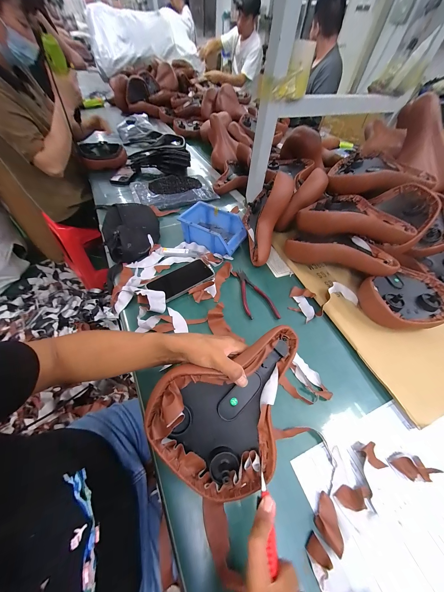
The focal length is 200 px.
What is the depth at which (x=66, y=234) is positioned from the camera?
1.075 metres

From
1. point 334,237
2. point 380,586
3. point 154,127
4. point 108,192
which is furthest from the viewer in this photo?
point 154,127

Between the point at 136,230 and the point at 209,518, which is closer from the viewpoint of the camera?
the point at 209,518

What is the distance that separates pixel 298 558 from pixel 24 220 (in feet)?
6.516

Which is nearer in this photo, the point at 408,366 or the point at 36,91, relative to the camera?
the point at 408,366

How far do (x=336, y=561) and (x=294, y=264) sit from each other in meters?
0.537

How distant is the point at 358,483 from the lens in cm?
30.1

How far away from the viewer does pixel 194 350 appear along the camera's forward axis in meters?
0.274

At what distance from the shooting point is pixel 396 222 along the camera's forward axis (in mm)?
452

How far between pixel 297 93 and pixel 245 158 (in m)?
0.344

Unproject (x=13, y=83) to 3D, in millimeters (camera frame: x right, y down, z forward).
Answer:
(-758, -771, 719)

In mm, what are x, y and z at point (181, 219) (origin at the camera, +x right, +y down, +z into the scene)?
(-115, -218, 563)

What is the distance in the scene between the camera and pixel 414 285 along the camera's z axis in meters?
0.480

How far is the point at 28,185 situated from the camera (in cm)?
93.6

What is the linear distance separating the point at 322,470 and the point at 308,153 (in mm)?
1002

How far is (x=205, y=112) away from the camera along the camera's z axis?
1493mm

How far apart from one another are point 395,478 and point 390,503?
0.034m

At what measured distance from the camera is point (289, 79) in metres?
0.493

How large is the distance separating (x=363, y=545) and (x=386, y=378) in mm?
249

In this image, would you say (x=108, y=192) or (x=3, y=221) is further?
(x=3, y=221)

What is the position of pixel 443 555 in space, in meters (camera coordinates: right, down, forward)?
(0.299, 0.350, 0.268)

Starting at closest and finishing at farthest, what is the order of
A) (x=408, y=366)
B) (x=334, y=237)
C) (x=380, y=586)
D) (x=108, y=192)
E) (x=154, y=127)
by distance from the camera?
1. (x=380, y=586)
2. (x=408, y=366)
3. (x=334, y=237)
4. (x=108, y=192)
5. (x=154, y=127)

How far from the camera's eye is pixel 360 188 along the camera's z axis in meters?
0.564
